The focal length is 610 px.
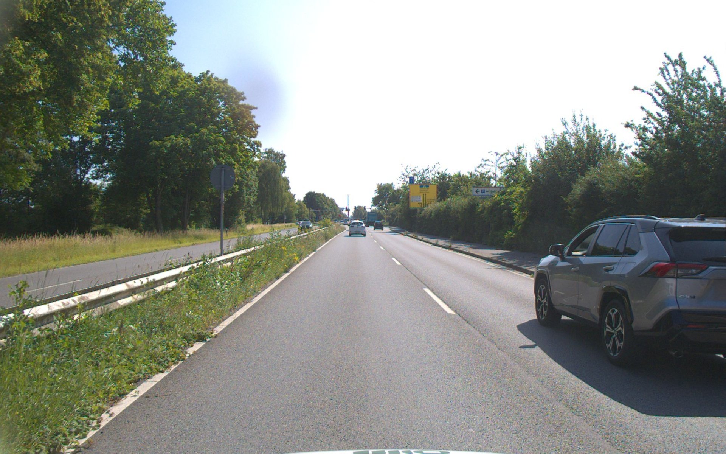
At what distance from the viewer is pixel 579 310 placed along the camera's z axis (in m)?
8.30

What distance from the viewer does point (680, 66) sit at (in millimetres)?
14671

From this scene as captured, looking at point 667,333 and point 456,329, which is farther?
point 456,329

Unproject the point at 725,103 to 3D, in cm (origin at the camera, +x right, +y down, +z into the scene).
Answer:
(792, -253, 1355)

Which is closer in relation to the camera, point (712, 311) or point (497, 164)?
point (712, 311)

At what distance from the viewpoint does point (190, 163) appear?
2172 inches

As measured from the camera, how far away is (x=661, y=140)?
1595 cm

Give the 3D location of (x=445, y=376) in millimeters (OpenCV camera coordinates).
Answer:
(797, 1505, 6317)

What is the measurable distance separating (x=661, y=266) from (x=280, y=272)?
12.0 meters

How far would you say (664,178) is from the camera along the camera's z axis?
1634 centimetres

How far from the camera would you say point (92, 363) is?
18.4 ft

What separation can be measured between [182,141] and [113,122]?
8.19 metres

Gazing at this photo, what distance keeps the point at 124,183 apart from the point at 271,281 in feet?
173

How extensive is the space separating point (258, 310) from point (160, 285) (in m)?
1.95

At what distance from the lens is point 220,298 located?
9976 millimetres

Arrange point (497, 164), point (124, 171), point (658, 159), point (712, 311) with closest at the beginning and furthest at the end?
point (712, 311) → point (658, 159) → point (497, 164) → point (124, 171)

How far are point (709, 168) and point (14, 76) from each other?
1799 centimetres

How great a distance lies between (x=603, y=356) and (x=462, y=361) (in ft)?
6.04

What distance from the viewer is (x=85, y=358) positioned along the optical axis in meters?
5.55

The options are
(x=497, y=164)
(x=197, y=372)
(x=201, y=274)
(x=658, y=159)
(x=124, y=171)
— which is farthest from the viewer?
(x=124, y=171)

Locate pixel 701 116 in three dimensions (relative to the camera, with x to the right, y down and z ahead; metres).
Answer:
(8.43, -2.57, 15.47)

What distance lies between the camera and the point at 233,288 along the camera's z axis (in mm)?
11338

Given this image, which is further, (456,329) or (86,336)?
(456,329)
